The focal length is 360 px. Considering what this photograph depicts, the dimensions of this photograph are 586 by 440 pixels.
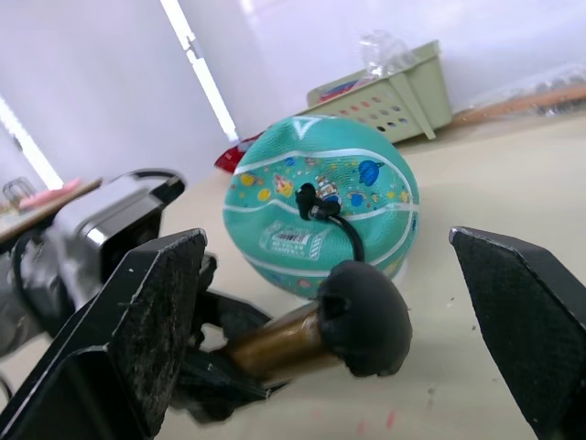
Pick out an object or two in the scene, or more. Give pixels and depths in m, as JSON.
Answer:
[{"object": "small black fitting", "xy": [311, 203], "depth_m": 0.290}]

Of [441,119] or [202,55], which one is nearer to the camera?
[441,119]

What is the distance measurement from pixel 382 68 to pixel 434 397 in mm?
530

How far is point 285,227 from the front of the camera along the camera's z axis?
0.298m

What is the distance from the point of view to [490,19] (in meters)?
0.642

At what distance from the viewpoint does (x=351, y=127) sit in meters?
0.292

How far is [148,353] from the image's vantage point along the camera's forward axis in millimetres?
66

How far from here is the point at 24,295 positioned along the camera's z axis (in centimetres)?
21.8

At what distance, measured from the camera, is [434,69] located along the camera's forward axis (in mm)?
510

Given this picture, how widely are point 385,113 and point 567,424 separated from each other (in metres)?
0.546

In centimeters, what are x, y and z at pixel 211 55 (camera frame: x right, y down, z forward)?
(-24.0, -46.7, 103.4)

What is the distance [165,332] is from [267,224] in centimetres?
23.7

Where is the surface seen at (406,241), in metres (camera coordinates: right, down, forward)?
(0.085, 0.019, 0.273)

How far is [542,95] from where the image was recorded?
0.494 meters

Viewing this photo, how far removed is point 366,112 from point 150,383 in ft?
1.837

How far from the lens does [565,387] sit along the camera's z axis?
0.200 feet

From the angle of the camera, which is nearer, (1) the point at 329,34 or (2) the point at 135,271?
(2) the point at 135,271
